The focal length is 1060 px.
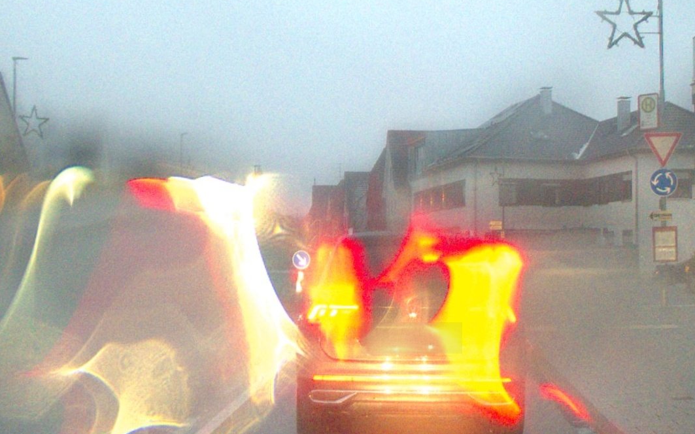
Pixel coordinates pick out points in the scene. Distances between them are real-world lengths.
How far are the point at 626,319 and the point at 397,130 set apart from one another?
496 inches

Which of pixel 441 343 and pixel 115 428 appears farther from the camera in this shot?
pixel 115 428

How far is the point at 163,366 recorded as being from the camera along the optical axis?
13338 mm

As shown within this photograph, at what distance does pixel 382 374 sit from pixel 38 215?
6974 centimetres

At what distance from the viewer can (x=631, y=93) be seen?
23.0 meters

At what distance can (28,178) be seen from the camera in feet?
246

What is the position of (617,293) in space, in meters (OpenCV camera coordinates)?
(5.94, 1.59, 23.05)

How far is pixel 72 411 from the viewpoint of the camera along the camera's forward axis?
9.70 m

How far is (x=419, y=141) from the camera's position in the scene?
301 inches

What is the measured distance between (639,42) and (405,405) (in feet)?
57.1

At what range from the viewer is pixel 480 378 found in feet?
24.8

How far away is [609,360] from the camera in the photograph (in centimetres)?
1356

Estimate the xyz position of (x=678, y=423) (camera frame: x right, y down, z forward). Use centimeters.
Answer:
(287, 170, 905)

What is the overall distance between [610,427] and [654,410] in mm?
872

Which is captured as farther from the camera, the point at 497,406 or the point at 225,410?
the point at 225,410

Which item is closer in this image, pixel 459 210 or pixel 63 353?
pixel 63 353

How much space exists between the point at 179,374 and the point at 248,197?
13.4 meters

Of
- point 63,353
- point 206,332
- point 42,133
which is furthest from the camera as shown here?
point 42,133

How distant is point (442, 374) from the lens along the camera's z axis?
754 cm

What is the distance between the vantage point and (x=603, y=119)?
76.3 feet

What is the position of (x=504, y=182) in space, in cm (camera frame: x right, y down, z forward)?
(1036, -214, 6970)

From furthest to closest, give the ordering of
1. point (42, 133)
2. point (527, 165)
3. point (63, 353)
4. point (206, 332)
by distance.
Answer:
1. point (527, 165)
2. point (42, 133)
3. point (206, 332)
4. point (63, 353)

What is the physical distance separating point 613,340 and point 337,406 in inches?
339
